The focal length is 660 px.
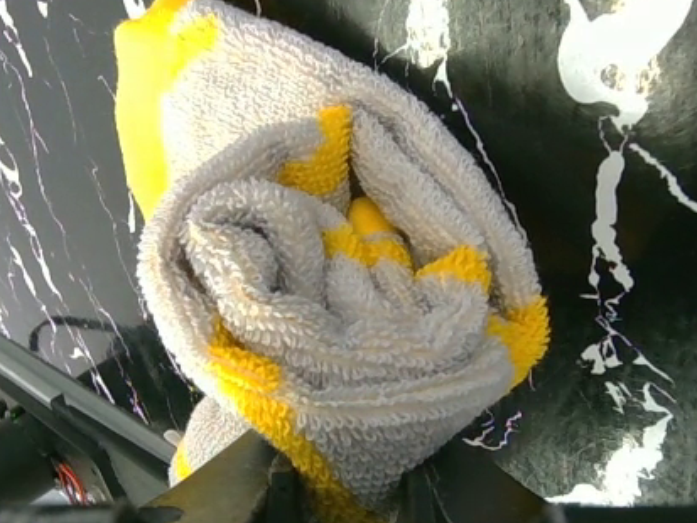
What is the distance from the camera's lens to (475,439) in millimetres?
167

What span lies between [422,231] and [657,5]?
0.050 m

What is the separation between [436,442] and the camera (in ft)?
0.315

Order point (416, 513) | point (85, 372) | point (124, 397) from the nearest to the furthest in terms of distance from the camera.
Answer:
point (416, 513)
point (124, 397)
point (85, 372)

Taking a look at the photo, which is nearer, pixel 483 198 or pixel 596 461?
pixel 483 198

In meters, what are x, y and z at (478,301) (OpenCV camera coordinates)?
(0.021, 0.007, 0.107)

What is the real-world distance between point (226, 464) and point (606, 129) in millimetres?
81

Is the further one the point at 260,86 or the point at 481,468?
the point at 260,86

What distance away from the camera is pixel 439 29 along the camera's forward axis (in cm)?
12.5

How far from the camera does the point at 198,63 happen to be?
0.144 metres

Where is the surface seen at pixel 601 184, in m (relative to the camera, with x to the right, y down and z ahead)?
(0.044, -0.013, 0.116)

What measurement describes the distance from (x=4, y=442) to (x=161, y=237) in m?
0.418

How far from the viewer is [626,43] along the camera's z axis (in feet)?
0.339

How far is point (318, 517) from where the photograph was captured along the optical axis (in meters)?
0.104

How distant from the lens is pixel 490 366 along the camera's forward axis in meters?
0.102

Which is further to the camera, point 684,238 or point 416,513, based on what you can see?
point 684,238

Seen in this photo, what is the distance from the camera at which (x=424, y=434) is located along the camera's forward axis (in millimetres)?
96

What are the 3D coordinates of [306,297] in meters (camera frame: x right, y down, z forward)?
(-0.007, 0.006, 0.106)

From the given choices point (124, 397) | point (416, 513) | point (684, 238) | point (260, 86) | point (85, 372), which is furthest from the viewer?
point (85, 372)

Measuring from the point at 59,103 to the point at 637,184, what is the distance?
0.206m

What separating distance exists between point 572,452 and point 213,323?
0.299 feet

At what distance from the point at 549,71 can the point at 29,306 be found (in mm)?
353

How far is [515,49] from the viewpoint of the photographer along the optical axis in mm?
116
